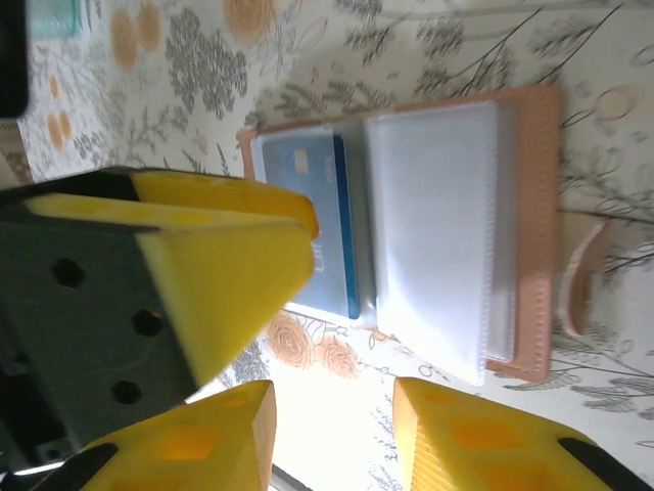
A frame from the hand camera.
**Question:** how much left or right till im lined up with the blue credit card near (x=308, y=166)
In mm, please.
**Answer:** 10mm to the left

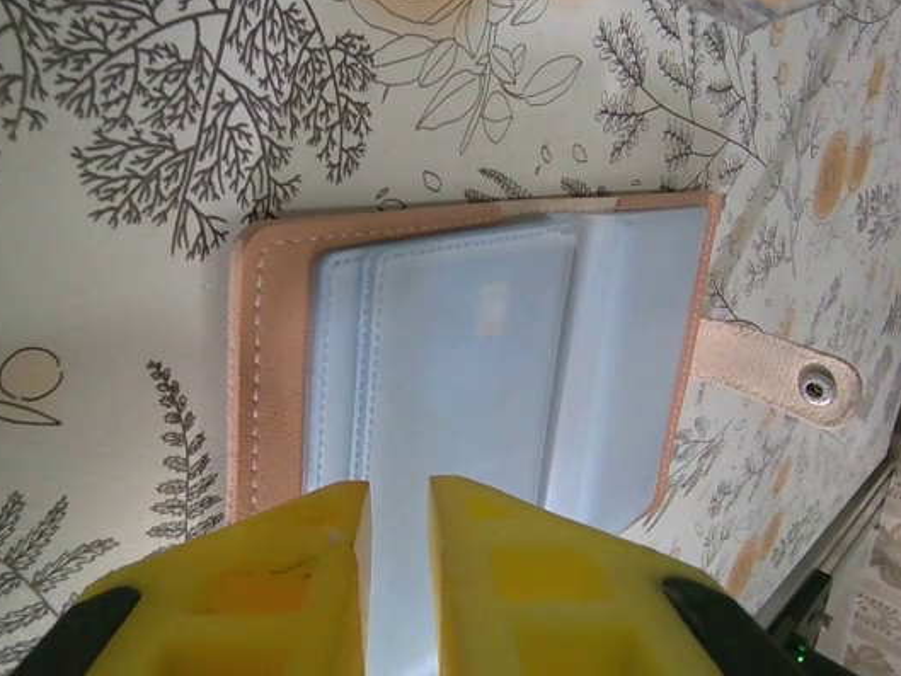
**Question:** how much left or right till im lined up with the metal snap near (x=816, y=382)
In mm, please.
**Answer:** 121mm to the right

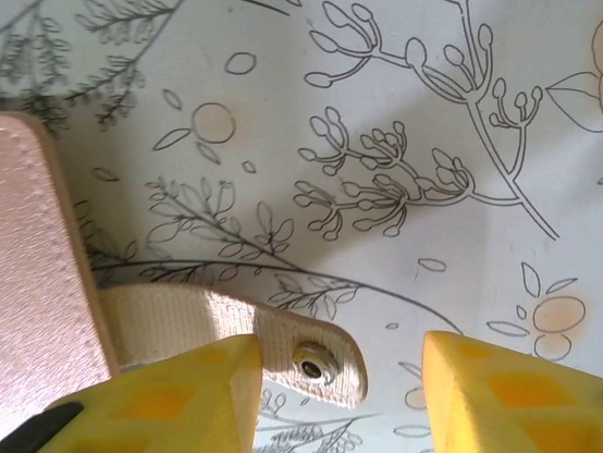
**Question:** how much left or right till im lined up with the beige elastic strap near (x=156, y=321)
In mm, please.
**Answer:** 45mm to the left

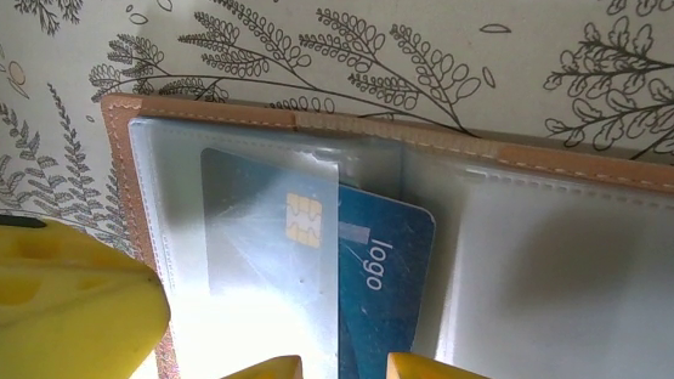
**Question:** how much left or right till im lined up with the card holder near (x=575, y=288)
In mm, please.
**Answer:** 42mm to the right

